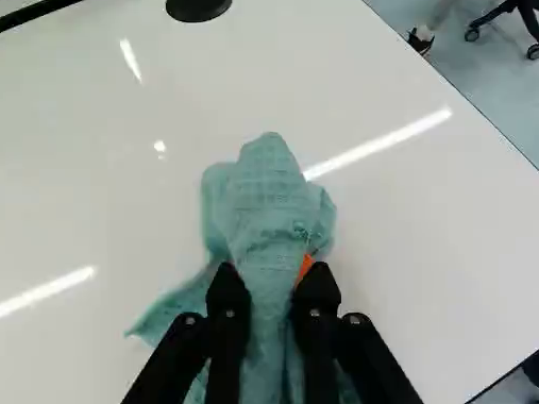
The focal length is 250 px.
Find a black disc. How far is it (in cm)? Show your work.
Pixel: (198, 1)
Edge pixels: (166, 1), (231, 1)
Size in pixels = 231 - 166 = 65 px
True size: about 9.0 cm
Depth = focal length * true size / size in pixels = 250 * 9.0 / 65 = 34.6 cm
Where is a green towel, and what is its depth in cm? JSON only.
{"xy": [266, 218], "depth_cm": 14.2}
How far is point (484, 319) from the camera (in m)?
0.19
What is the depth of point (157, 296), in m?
0.20
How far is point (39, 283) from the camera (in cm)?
20.9
